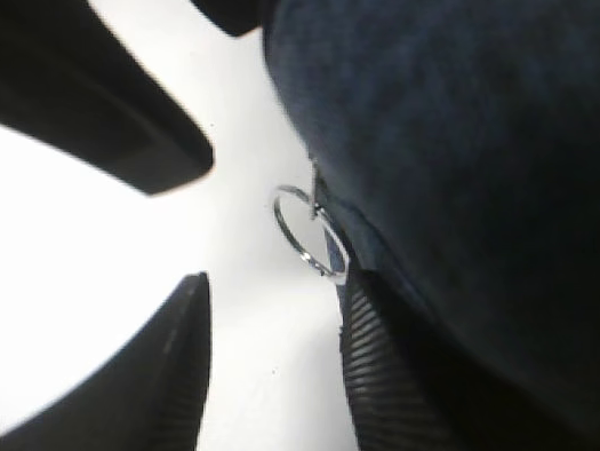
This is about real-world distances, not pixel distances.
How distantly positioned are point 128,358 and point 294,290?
0.138 meters

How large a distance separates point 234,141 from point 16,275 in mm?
111

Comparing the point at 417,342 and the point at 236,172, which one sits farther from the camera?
the point at 236,172

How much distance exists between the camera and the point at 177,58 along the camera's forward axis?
0.287 metres

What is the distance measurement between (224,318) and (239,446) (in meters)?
0.046

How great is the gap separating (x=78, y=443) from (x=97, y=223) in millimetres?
194

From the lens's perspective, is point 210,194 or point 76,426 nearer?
point 76,426

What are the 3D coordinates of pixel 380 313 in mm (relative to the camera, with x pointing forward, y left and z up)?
(101, -14, -15)

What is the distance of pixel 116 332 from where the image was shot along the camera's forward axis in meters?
0.222

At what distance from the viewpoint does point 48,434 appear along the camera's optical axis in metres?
0.067

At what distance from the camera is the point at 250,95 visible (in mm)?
270

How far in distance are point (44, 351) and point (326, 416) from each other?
4.47 inches

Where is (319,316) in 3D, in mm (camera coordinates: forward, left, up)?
(214, -7, -34)

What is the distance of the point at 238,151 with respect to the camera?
0.837 ft

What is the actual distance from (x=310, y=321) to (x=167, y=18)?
189 millimetres

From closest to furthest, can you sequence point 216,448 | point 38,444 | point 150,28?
point 38,444
point 216,448
point 150,28

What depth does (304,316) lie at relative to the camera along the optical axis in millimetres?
215

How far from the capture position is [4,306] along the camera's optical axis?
234 mm

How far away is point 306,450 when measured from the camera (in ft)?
0.635

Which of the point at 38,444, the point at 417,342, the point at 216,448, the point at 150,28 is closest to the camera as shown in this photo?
the point at 38,444

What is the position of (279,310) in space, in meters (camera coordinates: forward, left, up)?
(0.217, 0.008, -0.033)

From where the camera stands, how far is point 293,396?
0.662 ft

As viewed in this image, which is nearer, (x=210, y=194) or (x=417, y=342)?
(x=417, y=342)
